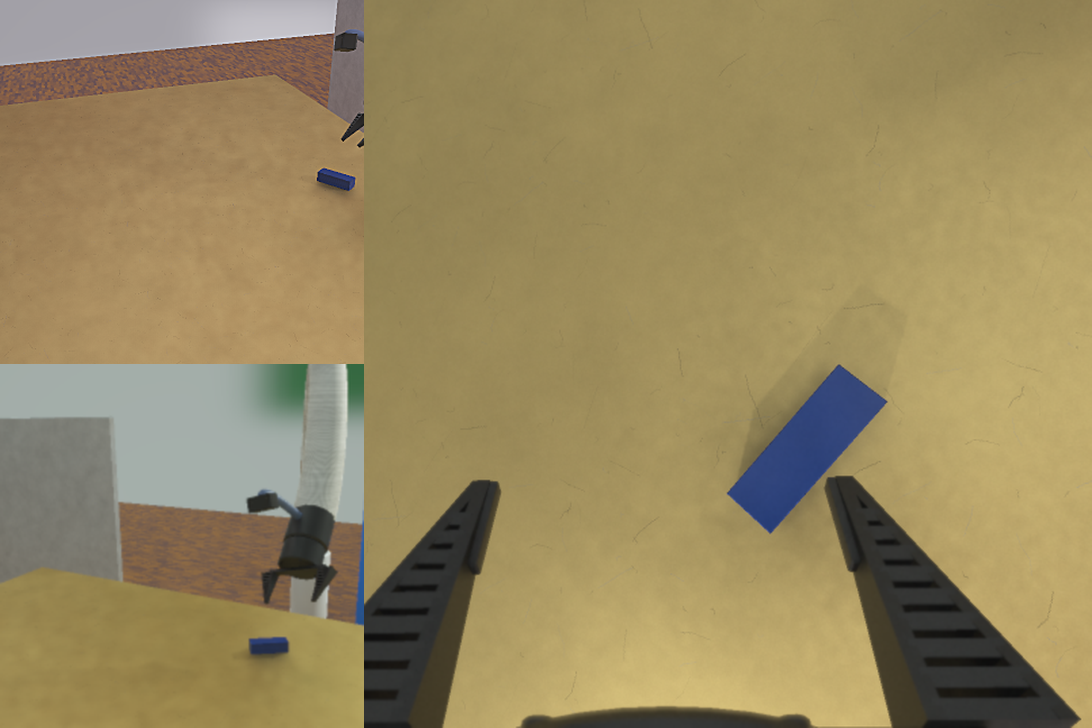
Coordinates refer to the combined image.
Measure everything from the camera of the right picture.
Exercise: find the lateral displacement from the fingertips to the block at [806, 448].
I need to move sideways to line up with the block at [806, 448], and the move is 5.0 centimetres to the right.
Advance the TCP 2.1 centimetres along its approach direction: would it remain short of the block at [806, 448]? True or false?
true
